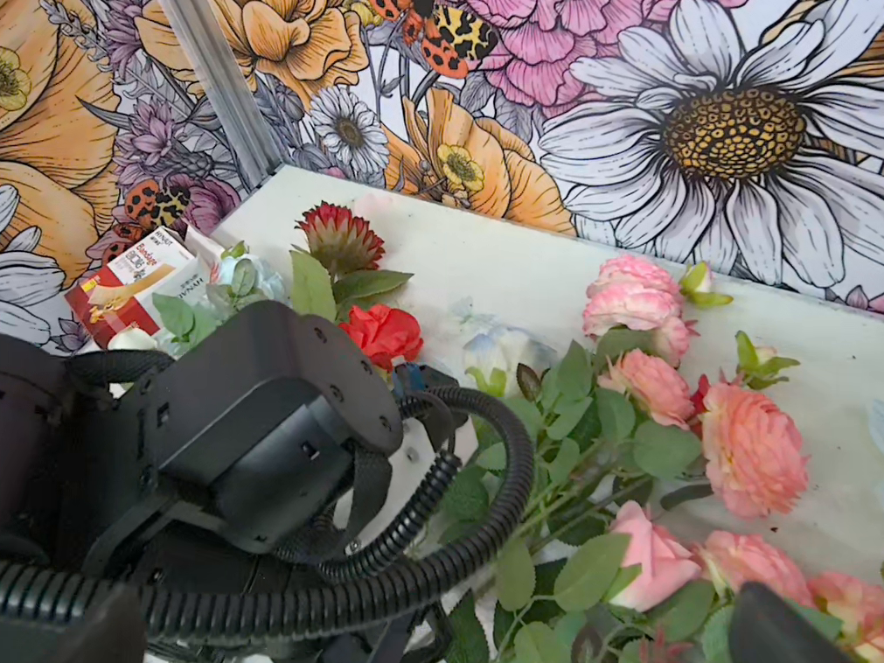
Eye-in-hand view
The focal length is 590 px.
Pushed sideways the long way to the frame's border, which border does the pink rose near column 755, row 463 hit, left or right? Left
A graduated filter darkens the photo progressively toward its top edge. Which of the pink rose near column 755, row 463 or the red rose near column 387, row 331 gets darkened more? The red rose
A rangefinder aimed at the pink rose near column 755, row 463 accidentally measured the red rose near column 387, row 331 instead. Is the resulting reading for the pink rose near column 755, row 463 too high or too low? Too high
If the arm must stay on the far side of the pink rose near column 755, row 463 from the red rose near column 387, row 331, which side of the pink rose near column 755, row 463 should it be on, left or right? Right
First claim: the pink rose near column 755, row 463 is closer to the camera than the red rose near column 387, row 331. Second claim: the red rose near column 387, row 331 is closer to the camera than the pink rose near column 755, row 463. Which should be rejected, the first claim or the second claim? The second claim
